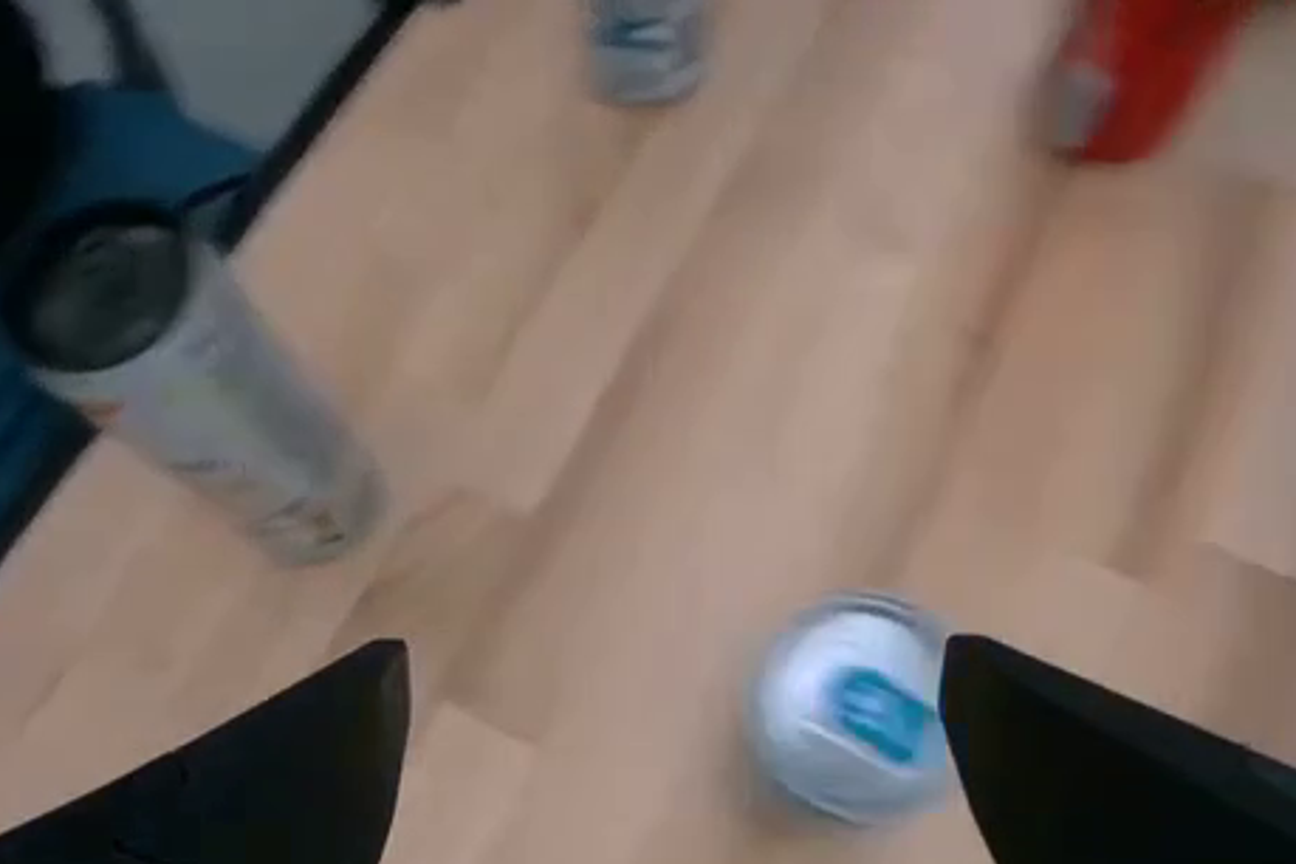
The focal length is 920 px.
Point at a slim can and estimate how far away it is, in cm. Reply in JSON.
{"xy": [636, 83], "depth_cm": 42.3}
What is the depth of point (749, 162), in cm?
42.2
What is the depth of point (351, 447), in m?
0.345
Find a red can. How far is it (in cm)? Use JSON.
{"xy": [1144, 46], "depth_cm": 34.8}
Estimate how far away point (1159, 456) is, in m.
0.356
